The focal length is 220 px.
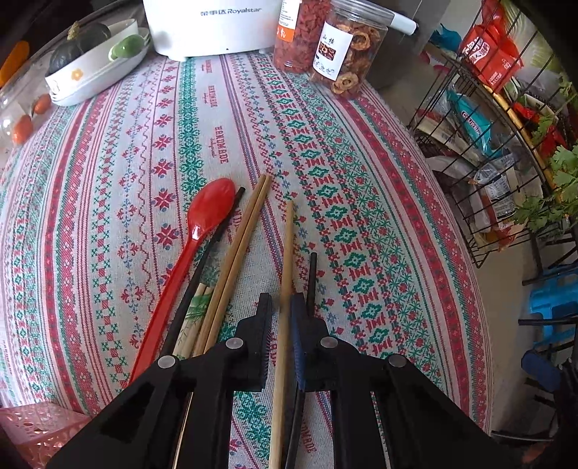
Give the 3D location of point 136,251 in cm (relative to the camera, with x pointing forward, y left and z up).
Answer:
(12.6, 9.8, -0.5)

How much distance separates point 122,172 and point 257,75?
0.176 meters

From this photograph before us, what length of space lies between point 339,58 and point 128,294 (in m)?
0.262

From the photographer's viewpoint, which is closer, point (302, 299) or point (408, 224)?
point (302, 299)

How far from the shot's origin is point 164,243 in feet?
0.430

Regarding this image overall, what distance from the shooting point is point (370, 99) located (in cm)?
21.2

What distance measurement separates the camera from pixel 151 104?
6.58 inches

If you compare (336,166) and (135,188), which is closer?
(135,188)

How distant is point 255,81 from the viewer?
0.628ft

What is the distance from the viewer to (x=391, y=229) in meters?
0.155

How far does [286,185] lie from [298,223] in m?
0.030

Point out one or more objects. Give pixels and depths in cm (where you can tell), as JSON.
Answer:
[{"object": "single pale wooden chopstick", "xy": [288, 252], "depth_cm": 13.8}, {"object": "white pot", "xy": [209, 28]}, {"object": "pink perforated basket", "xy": [32, 429]}, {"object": "patterned tablecloth", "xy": [108, 180], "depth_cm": 13.7}, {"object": "black chopstick", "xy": [190, 291], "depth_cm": 12.1}, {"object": "squash", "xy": [93, 37]}]

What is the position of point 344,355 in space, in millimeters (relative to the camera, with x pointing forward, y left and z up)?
(71, -23, -41)

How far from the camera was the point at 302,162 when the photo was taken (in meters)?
0.164

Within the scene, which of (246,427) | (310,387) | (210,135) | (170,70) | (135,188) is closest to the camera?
(310,387)

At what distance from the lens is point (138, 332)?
11.1cm

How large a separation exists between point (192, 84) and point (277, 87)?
0.307 ft

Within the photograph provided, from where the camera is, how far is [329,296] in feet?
0.441
